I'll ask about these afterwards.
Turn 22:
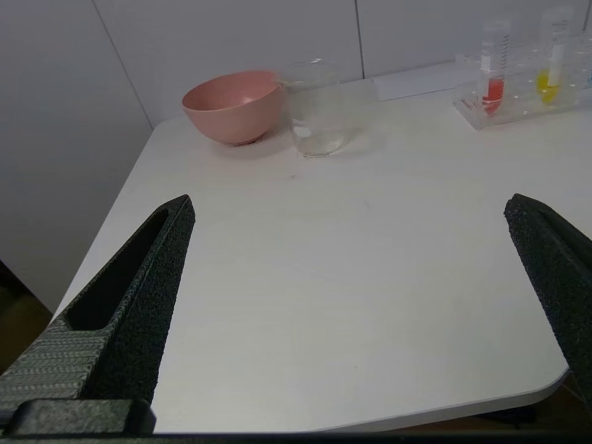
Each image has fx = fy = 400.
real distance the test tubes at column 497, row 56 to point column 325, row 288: 343 mm
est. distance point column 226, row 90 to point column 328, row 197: 297 mm
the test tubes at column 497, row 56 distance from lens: 448 mm
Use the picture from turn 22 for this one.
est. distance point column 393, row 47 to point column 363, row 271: 487 mm
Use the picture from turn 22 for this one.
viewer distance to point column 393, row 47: 678 mm
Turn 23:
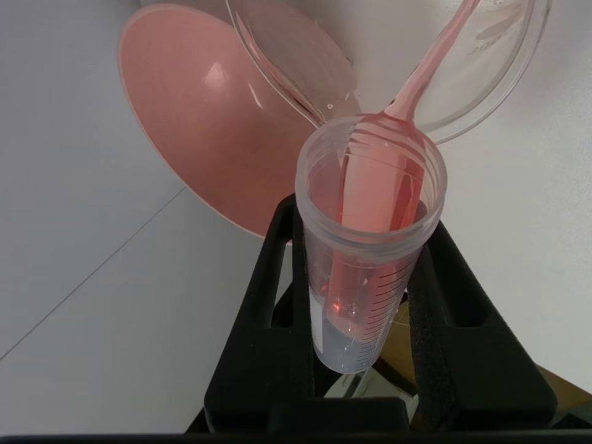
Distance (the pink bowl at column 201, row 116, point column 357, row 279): 207 mm
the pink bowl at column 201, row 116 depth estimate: 273 mm
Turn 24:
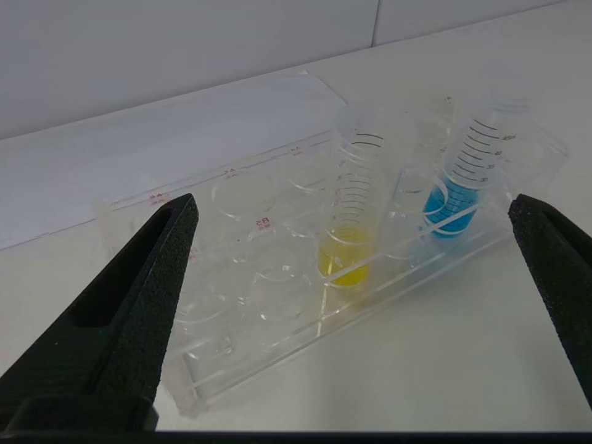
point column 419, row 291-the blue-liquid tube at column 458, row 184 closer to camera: the blue-liquid tube at column 458, row 184
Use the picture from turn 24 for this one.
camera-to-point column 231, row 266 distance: 246 mm
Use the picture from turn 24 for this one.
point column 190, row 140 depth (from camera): 318 mm
